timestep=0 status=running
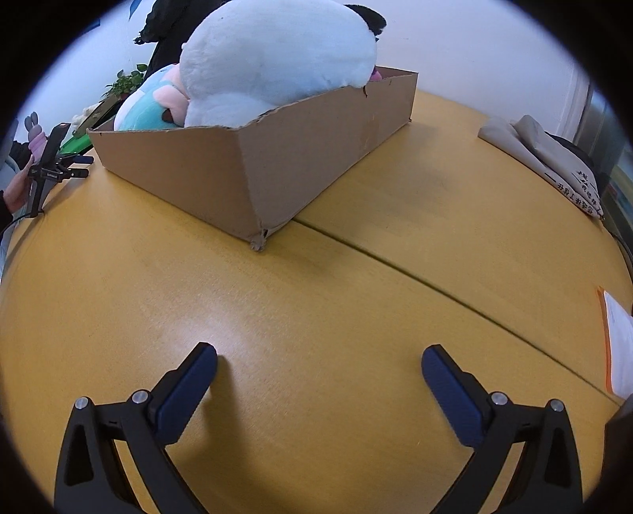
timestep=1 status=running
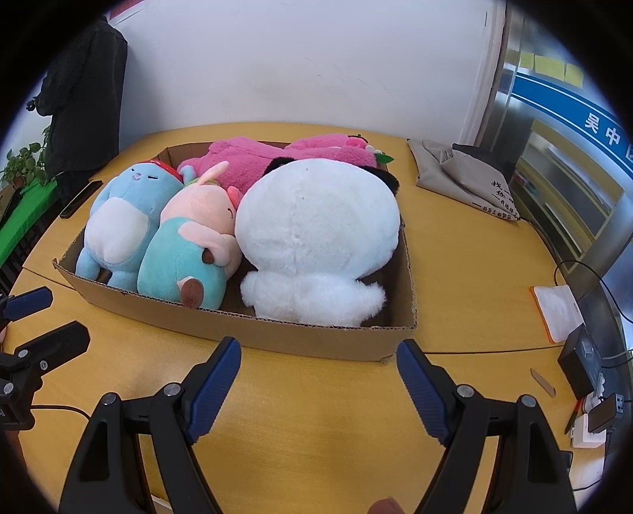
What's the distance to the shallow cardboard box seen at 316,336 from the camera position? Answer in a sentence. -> The shallow cardboard box seen at 316,336 has a depth from the camera of 19.4 cm.
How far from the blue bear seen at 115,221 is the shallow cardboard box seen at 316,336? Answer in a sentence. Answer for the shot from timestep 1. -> A straight line from the shallow cardboard box seen at 316,336 to the blue bear seen at 115,221 would be 27.3 cm long.
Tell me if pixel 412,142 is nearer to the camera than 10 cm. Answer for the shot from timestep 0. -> no
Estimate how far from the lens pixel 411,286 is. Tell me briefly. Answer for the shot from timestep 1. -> The scene depth at pixel 411,286 is 20.9 cm.
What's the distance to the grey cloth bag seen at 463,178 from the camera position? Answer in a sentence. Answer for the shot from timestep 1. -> The range from the camera to the grey cloth bag seen at 463,178 is 48.5 cm.
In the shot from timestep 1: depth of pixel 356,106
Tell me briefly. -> Pixel 356,106 appears at a camera distance of 69.6 cm.
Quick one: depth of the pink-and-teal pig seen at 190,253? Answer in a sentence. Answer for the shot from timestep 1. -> Seen from the camera, the pink-and-teal pig seen at 190,253 lies at a depth of 19.6 cm.
